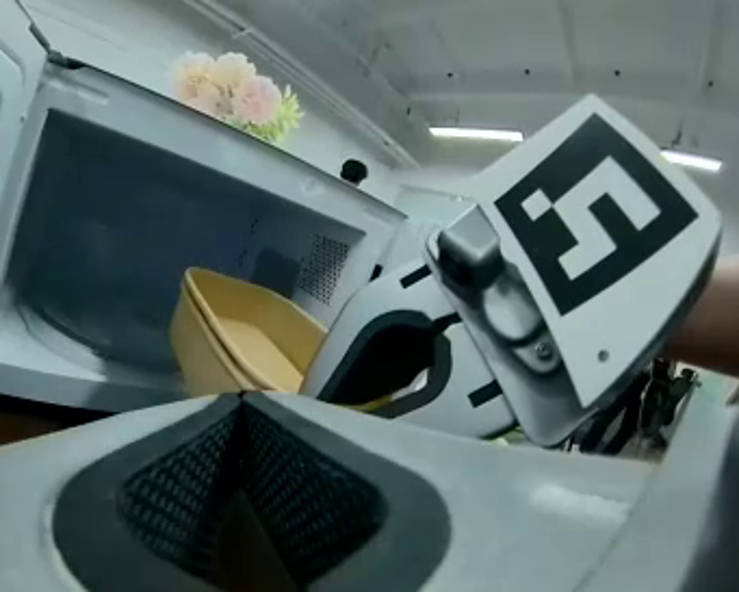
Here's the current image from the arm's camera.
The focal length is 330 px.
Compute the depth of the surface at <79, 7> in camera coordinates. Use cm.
138.1 centimetres
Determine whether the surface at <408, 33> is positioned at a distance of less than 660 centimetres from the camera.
Yes
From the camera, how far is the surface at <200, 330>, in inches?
6.9 inches
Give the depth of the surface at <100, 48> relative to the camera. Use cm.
170.8 centimetres
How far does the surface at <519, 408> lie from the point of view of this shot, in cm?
13.0 centimetres
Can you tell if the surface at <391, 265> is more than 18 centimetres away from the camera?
Yes
